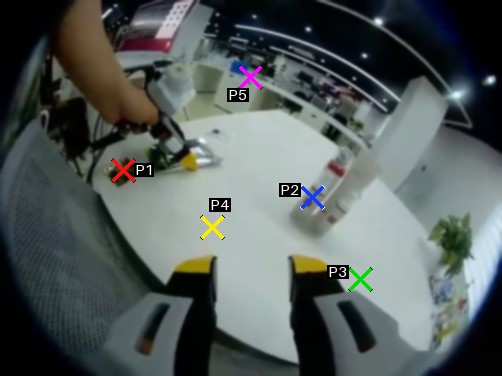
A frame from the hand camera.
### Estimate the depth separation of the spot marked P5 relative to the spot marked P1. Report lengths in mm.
Around 2346 millimeters

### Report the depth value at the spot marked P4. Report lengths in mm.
Around 243 millimeters

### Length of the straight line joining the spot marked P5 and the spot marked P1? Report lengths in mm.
Around 3070 millimeters

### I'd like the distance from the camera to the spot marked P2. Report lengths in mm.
Around 290 millimeters

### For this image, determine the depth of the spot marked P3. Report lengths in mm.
Around 257 millimeters

